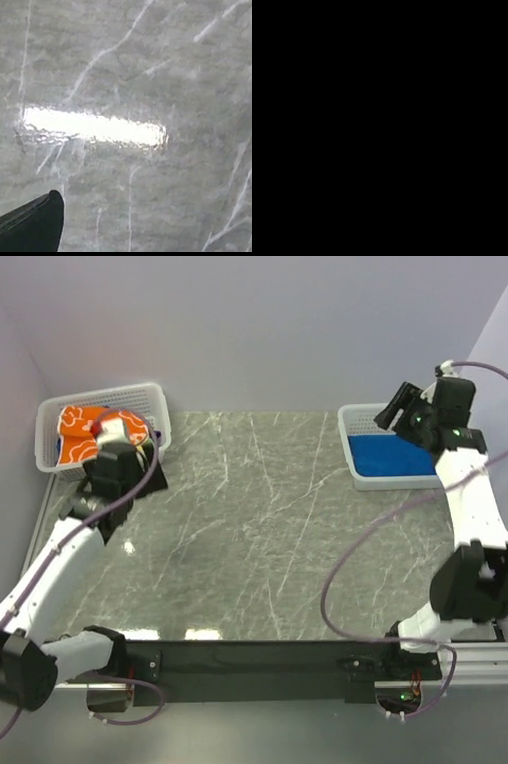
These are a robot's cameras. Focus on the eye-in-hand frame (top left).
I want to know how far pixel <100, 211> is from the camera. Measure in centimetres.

30.2 cm

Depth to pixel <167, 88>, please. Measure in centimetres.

31.0 cm

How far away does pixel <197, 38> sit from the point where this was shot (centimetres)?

31.4 cm

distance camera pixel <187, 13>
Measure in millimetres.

317 mm

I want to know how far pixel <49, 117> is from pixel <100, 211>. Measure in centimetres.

7.7 cm

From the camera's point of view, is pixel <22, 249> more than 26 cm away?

nope

